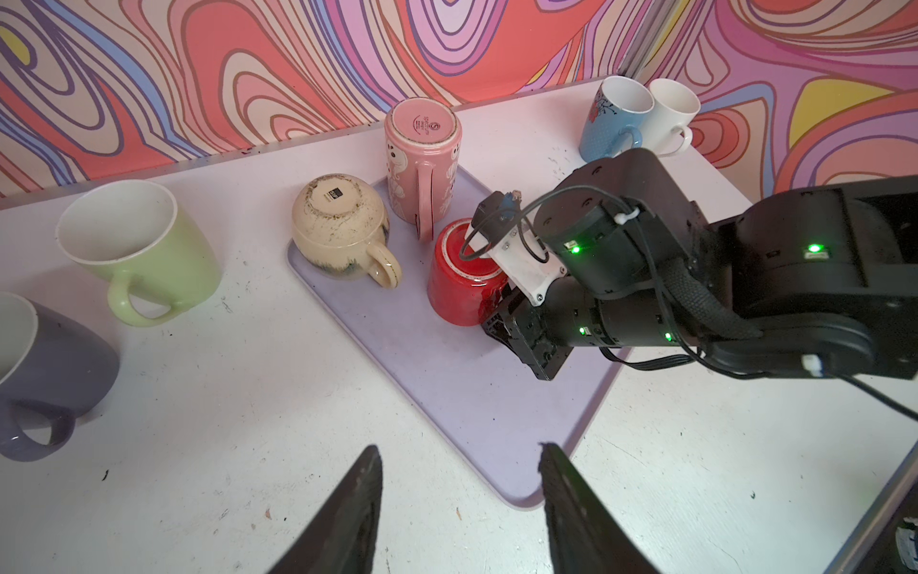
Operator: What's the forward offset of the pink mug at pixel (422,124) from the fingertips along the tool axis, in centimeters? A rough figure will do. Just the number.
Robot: 33
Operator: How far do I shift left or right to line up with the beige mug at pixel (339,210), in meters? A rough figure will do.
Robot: 0.12 to the left
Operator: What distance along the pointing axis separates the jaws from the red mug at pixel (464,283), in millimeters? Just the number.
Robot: 216
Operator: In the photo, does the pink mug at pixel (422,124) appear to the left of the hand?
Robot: Yep
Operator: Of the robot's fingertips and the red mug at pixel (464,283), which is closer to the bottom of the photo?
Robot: The robot's fingertips
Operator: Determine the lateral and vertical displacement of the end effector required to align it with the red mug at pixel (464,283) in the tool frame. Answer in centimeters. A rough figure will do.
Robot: 1 to the right and 5 down
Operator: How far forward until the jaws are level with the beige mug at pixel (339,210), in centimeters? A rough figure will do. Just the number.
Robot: 25
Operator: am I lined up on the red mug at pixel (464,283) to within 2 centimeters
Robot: Nope
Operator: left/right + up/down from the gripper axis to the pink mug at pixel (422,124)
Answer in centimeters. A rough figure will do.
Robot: 4 to the left and 7 up
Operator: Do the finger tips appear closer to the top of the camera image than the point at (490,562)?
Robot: Yep
